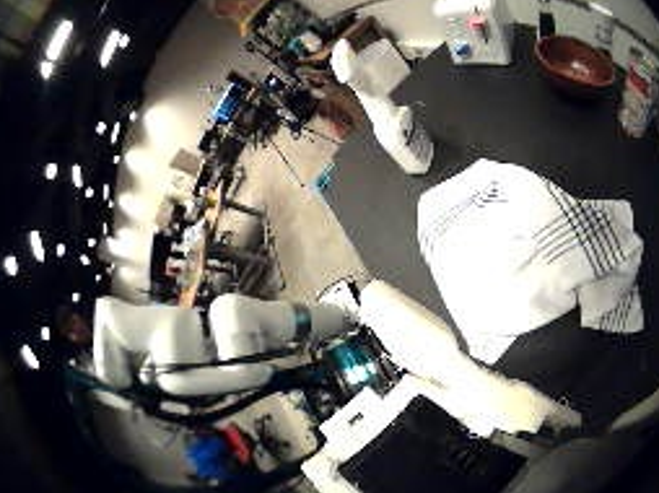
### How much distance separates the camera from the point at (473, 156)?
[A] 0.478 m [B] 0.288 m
B

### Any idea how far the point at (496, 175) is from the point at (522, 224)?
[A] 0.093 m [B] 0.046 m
A

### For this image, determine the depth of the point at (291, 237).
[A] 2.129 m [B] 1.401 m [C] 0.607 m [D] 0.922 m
A

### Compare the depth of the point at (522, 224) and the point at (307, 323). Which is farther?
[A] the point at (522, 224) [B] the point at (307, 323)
B

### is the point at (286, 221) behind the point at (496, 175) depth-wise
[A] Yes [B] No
A

